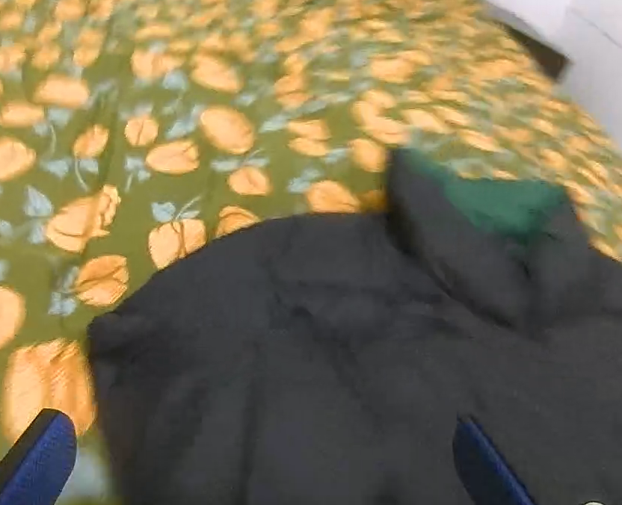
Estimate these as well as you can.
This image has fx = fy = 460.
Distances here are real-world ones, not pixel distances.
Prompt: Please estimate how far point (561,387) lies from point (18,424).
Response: The straight-line distance between point (561,387) and point (18,424) is 30.8cm.

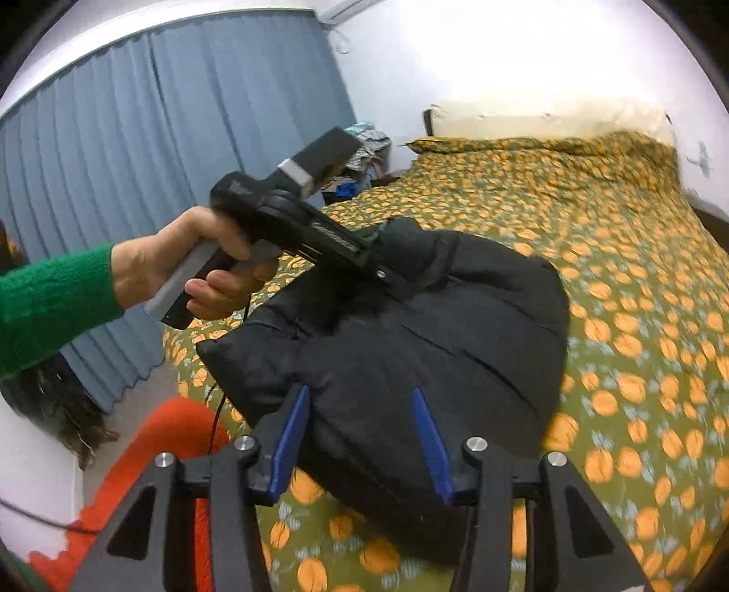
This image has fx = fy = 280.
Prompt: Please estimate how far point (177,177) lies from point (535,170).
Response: The straight-line distance between point (177,177) and point (535,170) is 200.9cm.

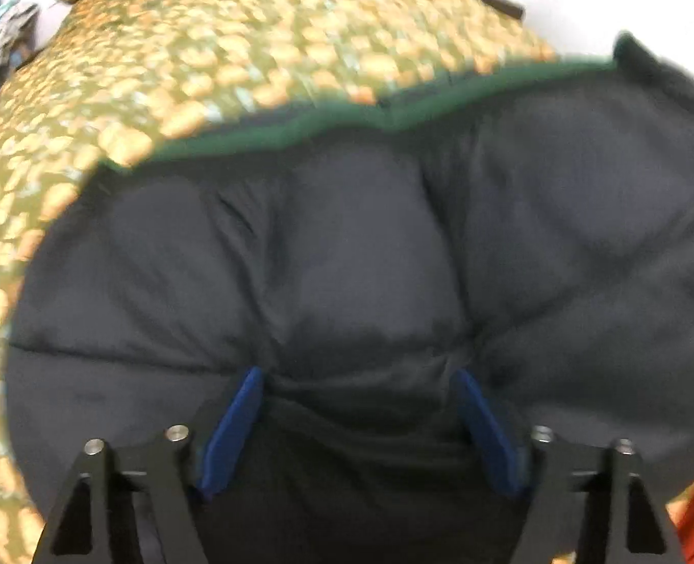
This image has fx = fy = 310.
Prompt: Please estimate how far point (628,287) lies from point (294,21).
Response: The straight-line distance between point (628,287) and point (294,21) is 57.7cm.

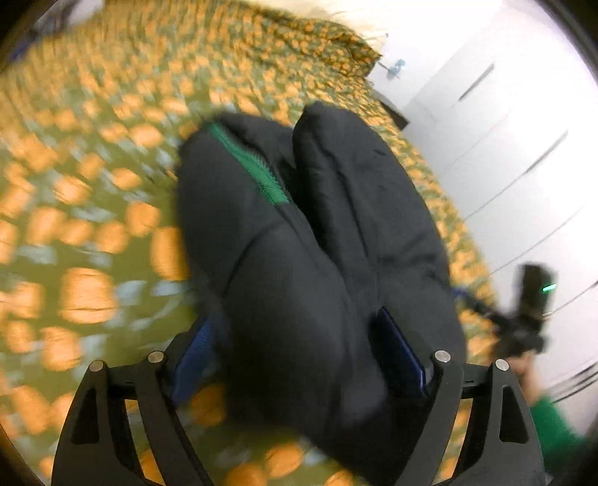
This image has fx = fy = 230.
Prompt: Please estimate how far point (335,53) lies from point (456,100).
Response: The straight-line distance between point (335,53) and point (456,100) is 100.3cm.

